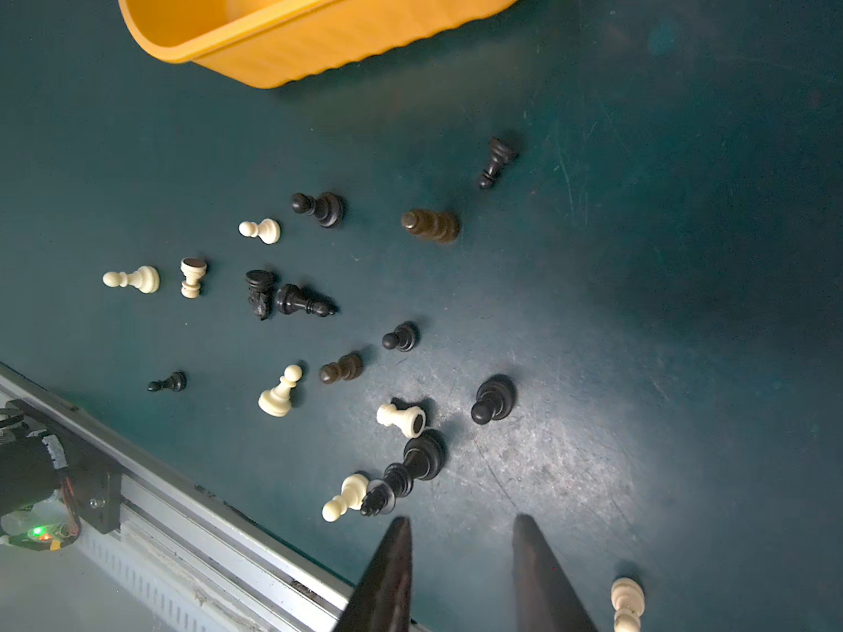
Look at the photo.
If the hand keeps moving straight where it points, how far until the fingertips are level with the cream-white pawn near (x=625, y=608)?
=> 1.8 inches
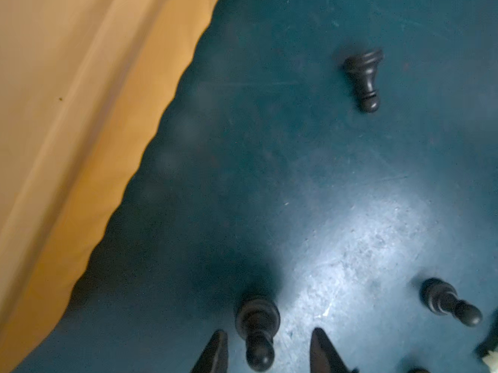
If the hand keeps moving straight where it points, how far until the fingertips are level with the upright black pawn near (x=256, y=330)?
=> 0.3 inches
